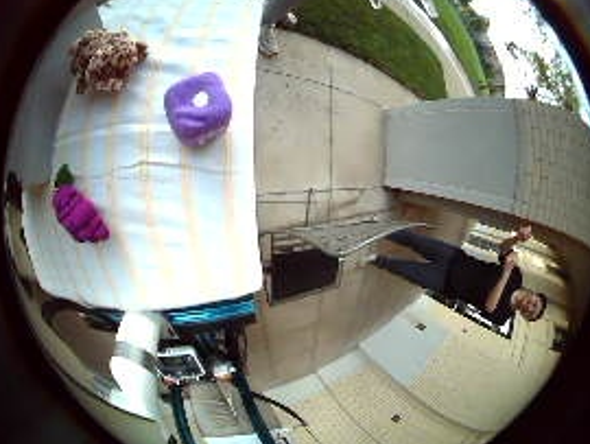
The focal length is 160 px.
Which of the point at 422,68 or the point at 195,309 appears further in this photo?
the point at 422,68

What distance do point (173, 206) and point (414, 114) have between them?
1677mm

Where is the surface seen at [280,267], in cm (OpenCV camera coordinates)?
(-5.8, 18.9, 67.8)

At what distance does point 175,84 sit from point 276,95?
3.253 ft

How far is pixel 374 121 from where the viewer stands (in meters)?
1.215

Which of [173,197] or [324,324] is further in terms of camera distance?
[324,324]

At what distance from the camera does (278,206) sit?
109.4cm

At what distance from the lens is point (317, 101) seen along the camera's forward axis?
3.170ft

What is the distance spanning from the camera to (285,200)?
1.100m

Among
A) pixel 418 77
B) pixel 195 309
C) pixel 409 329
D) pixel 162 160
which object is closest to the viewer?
pixel 162 160

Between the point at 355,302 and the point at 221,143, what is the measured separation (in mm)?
2180

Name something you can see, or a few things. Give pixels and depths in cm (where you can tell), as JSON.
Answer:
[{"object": "purple plush die", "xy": [199, 108], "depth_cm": 12.9}, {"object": "pale striped cloth", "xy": [156, 206], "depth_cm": 19.9}, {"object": "metal rack", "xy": [341, 241]}, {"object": "grass strip", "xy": [385, 31]}, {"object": "low grey wall", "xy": [484, 152]}]

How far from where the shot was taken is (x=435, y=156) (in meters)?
0.953

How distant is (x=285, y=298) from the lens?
29.29 inches

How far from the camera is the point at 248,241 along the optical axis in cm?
27.8

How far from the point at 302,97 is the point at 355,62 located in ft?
2.339

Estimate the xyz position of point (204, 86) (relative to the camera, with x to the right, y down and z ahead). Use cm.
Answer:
(-10.0, -13.9, 12.5)

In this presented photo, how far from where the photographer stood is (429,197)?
1245mm
